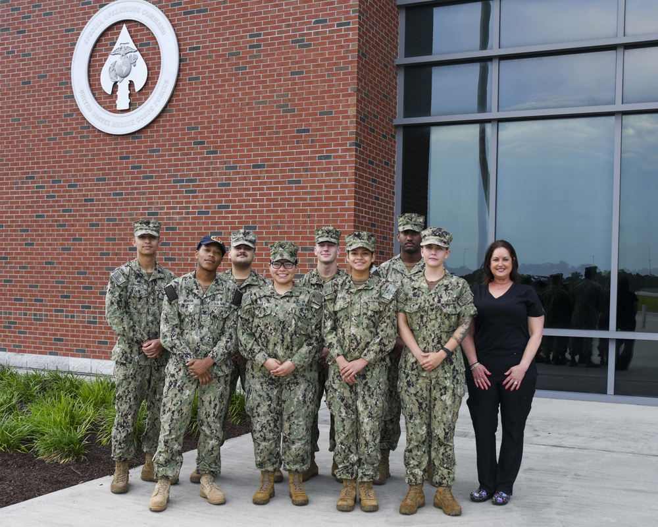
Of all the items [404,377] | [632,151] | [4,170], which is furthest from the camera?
[4,170]

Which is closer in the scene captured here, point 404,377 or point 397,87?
point 404,377

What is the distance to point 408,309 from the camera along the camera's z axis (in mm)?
4492

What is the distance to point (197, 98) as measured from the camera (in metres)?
8.37

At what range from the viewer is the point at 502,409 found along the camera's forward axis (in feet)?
15.0

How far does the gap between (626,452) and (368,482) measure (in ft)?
8.90

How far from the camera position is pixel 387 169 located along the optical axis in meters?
8.45

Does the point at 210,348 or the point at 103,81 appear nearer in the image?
the point at 210,348

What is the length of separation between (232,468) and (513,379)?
7.77ft

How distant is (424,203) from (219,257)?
4462 millimetres

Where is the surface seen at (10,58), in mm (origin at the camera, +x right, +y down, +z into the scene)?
(-4653, -2992, 9562)

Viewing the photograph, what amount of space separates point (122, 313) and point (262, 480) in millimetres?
1565

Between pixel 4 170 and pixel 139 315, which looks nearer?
pixel 139 315

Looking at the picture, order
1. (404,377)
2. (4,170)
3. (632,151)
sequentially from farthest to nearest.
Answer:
(4,170), (632,151), (404,377)

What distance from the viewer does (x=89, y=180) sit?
29.4 ft

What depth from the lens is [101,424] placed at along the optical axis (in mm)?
6254

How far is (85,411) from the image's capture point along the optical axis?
20.7ft

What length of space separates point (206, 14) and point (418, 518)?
21.9ft

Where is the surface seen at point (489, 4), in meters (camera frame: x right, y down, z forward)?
(2.03, -3.29, 8.32)

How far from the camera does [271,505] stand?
176 inches

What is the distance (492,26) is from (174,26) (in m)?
4.07

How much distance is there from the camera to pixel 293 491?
14.8ft

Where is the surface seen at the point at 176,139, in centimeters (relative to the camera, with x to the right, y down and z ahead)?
(-197, -159, 847)
